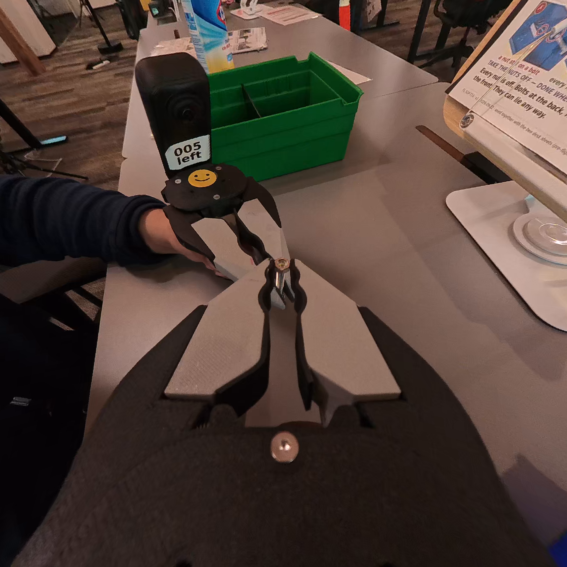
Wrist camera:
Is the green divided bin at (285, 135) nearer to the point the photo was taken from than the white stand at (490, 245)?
No
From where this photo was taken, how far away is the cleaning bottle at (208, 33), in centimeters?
About 52.5 centimeters from the camera.
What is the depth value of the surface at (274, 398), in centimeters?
The camera is 23.1 centimeters from the surface at (274, 398).
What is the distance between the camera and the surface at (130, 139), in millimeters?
545 millimeters.
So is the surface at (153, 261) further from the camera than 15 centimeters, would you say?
Yes
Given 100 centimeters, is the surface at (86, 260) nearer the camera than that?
Yes
